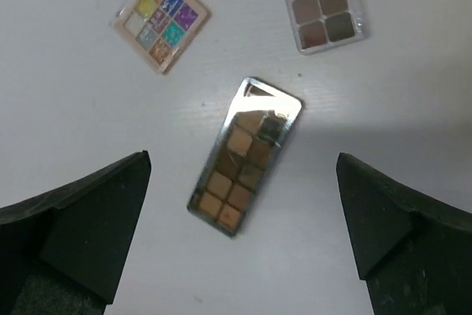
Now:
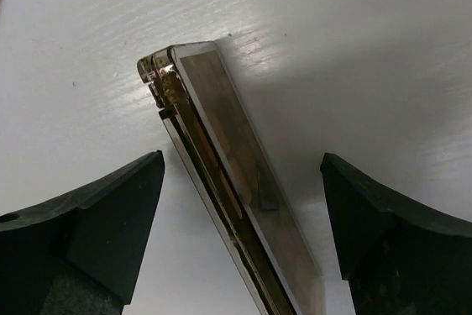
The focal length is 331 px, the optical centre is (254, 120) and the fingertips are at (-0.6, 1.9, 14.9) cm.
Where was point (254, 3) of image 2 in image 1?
[322, 89]
